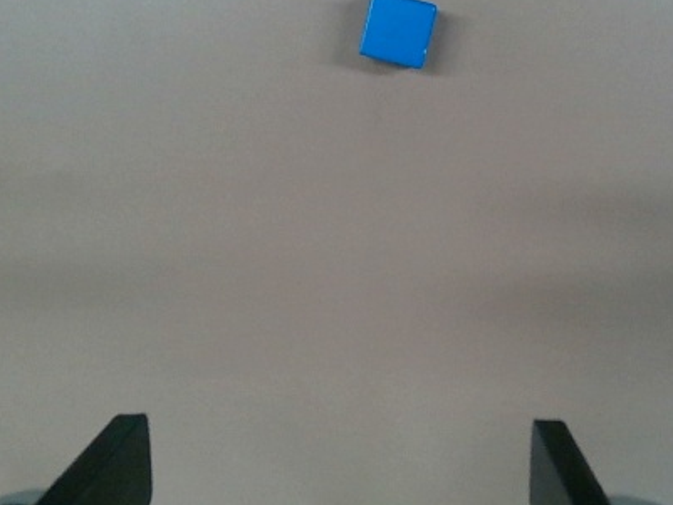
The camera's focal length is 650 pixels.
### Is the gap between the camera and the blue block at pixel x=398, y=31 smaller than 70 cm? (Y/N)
Y.

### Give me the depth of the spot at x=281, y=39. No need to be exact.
54 cm.

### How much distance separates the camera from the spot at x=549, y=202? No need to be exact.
56 cm.

